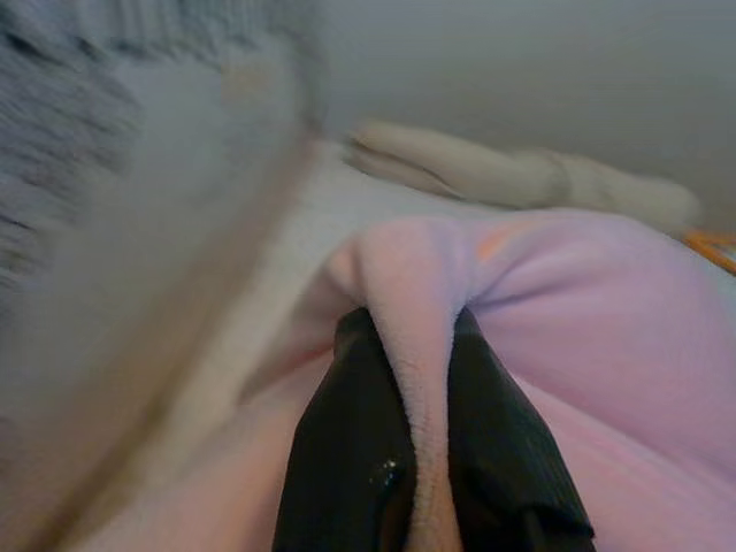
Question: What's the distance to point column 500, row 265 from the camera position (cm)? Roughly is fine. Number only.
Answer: 10

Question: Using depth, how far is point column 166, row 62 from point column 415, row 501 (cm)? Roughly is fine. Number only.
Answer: 38

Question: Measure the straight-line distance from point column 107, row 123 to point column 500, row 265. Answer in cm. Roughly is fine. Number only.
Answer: 27

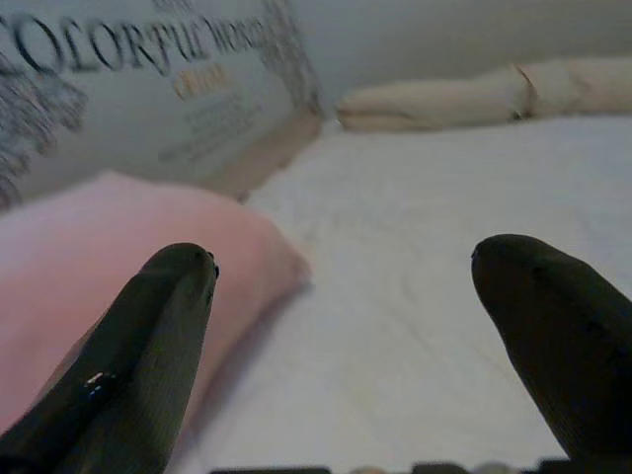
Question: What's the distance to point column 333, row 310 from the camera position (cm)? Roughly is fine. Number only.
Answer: 42

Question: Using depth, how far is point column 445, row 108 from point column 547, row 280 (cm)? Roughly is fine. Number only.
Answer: 106

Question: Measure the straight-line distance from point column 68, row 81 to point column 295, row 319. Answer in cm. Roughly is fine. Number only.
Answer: 38

